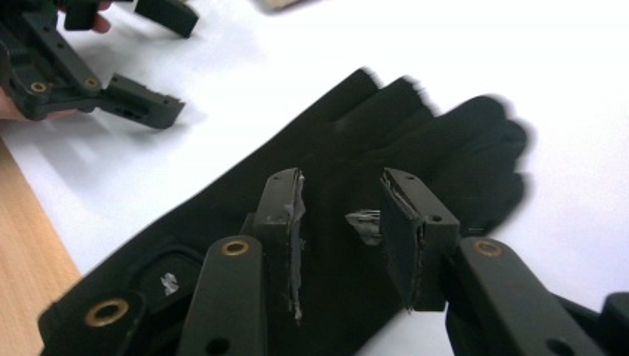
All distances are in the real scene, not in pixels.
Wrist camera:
range the spot at pixel 514,30 to the spot at pixel 427,230: 9 inches
the spot at pixel 220,327-to-spot at pixel 497,120 depth gap: 5 inches
depth to the spot at pixel 567,25: 9 inches
the spot at pixel 362,264 camera depth: 6 inches
the spot at pixel 481,233 distance from lens: 6 inches
